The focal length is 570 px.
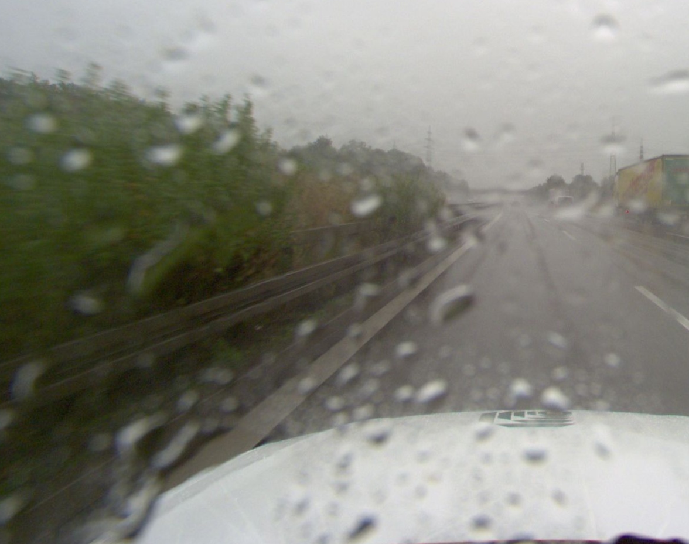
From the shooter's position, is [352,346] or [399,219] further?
[399,219]

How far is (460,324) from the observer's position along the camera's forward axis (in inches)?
276

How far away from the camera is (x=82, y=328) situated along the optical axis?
12.0 feet

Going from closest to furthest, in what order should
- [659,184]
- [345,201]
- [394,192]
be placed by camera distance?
1. [345,201]
2. [394,192]
3. [659,184]

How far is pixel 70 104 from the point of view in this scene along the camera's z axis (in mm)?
4307

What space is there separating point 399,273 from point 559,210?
41.0 m

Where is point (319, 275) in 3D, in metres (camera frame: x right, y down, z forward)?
(-0.25, 0.02, 7.79)

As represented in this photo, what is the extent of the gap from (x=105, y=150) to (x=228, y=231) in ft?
3.24

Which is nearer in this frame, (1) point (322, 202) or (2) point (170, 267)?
(2) point (170, 267)

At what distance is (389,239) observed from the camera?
37.7ft

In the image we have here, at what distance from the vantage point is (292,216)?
239 inches

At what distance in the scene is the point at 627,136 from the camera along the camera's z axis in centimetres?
2595

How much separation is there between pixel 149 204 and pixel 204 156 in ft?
2.44

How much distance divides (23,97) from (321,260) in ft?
15.5

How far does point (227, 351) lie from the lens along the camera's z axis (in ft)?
17.0

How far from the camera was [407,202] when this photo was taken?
1218 cm

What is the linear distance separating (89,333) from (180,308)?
2.24 ft

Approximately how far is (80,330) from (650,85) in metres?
28.6

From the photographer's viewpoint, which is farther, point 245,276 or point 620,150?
point 620,150

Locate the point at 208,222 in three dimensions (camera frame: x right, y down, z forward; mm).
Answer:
(-911, -371, 4562)

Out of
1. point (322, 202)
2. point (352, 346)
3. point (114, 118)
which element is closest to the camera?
point (114, 118)

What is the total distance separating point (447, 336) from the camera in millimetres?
6478

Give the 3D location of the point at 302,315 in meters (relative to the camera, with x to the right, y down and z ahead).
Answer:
(-0.43, 0.48, 7.37)
